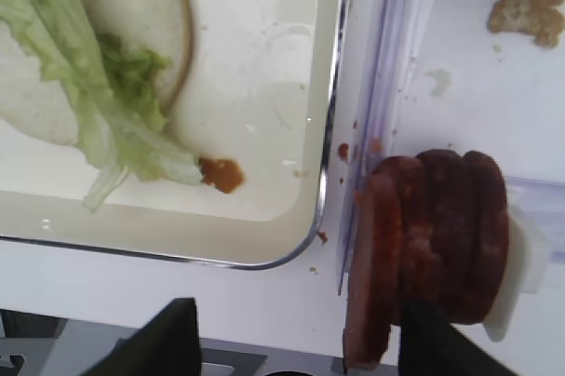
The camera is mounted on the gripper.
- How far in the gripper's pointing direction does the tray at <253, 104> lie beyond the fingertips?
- 8.4 cm
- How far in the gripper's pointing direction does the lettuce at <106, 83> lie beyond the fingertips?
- 4.6 cm
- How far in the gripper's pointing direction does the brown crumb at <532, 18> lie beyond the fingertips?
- 7.5 cm
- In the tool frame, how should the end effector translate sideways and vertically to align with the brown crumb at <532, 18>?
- Right by 8.2 cm / up by 7.8 cm
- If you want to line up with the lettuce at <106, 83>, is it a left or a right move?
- Left
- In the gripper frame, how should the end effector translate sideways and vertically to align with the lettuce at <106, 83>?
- Left by 5.9 cm / up by 5.9 cm
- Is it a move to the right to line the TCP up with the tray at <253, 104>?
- No
